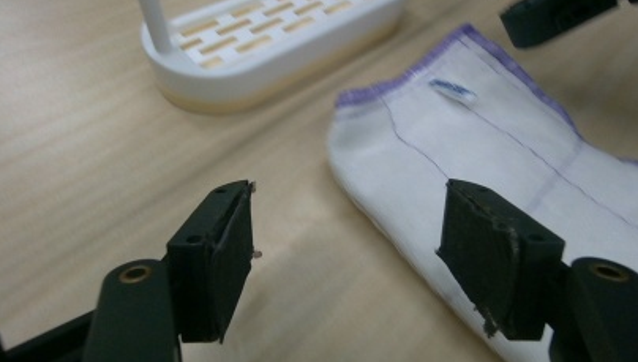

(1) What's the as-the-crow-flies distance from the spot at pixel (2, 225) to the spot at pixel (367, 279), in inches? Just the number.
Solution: 5.5
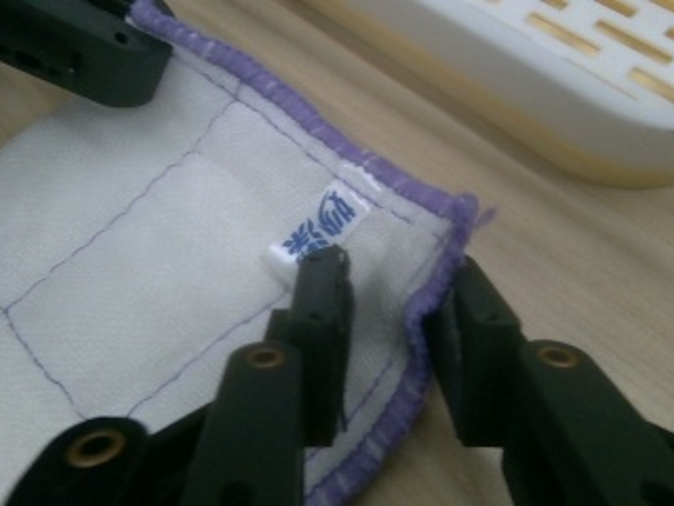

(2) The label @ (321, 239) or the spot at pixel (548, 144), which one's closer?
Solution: label @ (321, 239)
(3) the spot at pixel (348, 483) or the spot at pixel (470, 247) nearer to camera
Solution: spot at pixel (348, 483)
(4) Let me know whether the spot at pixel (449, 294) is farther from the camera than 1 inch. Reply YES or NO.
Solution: YES
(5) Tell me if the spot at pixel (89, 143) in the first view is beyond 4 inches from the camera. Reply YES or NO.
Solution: YES
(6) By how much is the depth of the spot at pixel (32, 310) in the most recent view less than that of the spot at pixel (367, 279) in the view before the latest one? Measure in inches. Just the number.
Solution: 1.4
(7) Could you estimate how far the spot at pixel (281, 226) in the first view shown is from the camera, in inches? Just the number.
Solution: 5.6
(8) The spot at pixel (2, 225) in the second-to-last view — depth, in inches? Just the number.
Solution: 5.1
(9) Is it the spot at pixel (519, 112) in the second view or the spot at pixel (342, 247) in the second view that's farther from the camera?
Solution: spot at pixel (519, 112) in the second view
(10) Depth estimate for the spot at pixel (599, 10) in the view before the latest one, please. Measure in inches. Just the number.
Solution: 5.8
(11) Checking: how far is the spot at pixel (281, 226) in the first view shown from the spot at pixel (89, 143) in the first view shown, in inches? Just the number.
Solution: 3.8
